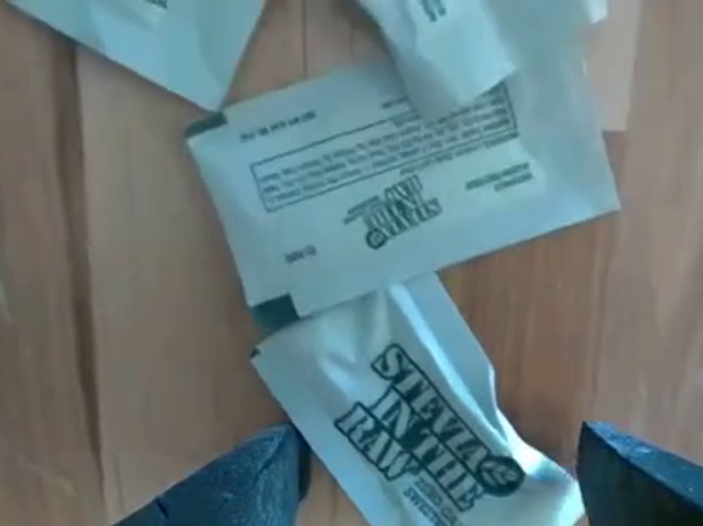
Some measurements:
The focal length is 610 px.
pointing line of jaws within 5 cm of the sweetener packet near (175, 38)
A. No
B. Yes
A.
